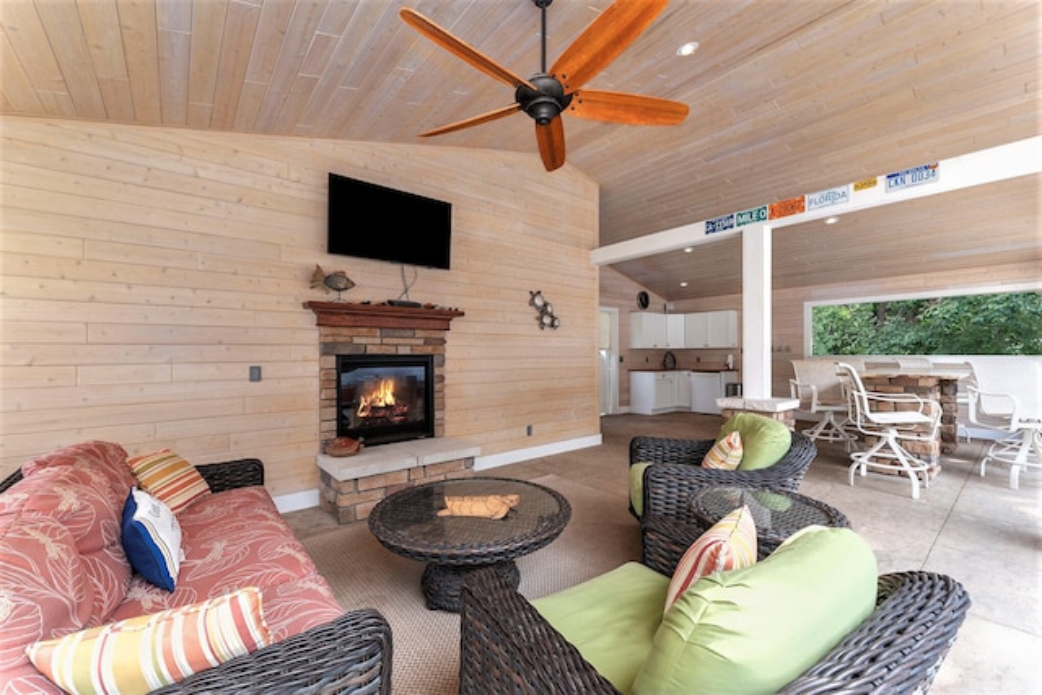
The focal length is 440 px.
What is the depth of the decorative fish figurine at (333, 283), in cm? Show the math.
Opposite edges: (312, 271), (356, 286)
Actual size ≈ 36.2 cm
Size in pixels = √((356 - 312)² + (286 - 271)²) = 46 px
Depth = focal length · actual size / size in pixels = 440 · 36.2 / 46 = 346.3 cm
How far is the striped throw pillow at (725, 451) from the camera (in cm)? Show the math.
Opposite edges: (703, 457), (742, 457)
Actual size ≈ 21.7 cm
Size in pixels = 742 - 703 = 39 px
Depth = focal length · actual size / size in pixels = 440 · 21.7 / 39 = 244.8 cm
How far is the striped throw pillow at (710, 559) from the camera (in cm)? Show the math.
Opposite edges: (746, 506), (665, 613)
Actual size ≈ 33.1 cm
Size in pixels = √((746 - 665)² + (613 - 506)²) = 134 px
Depth = focal length · actual size / size in pixels = 440 · 33.1 / 134 = 108.7 cm
